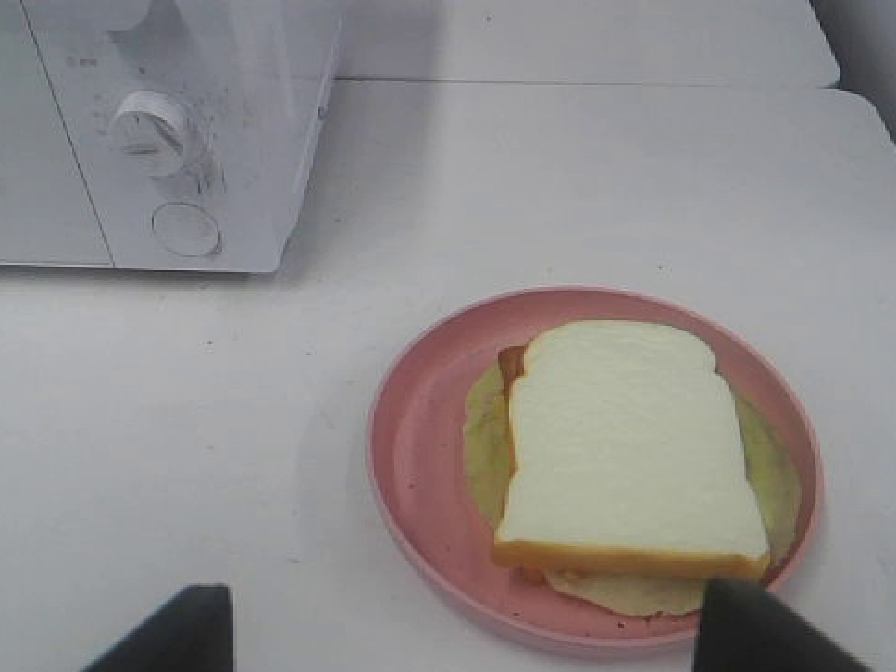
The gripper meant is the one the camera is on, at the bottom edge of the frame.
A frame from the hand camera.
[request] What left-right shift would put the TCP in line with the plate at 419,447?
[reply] I'd say 0.6 inches to the left.
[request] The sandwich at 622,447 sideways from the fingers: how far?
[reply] Close to 2.9 inches to the right.
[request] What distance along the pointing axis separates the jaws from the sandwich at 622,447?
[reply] About 10.4 inches.
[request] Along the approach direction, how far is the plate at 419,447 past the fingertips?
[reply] 12.6 inches or so.
